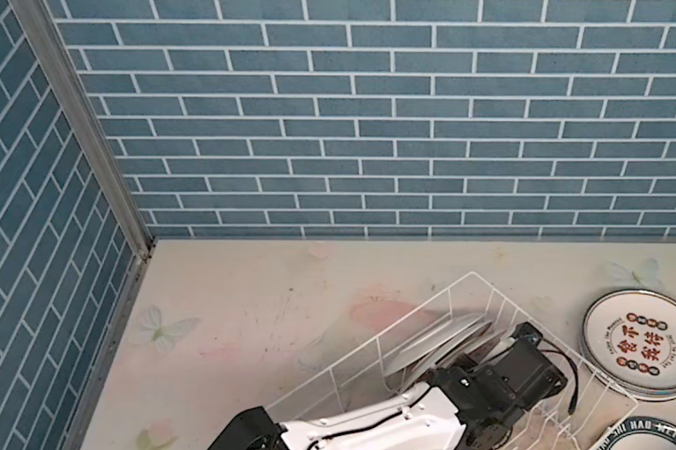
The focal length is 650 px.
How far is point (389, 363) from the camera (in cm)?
98.6
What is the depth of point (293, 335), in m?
1.092
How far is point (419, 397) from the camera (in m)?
0.593
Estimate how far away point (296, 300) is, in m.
1.148
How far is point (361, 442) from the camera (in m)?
0.533
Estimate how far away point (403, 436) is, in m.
0.570
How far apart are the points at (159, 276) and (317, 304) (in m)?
0.317
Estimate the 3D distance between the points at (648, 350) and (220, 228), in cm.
81.4
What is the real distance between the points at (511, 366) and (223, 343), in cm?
57.5
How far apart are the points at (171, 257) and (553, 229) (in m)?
0.730
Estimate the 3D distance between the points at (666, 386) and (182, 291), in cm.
83.5
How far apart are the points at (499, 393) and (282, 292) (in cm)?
58.8
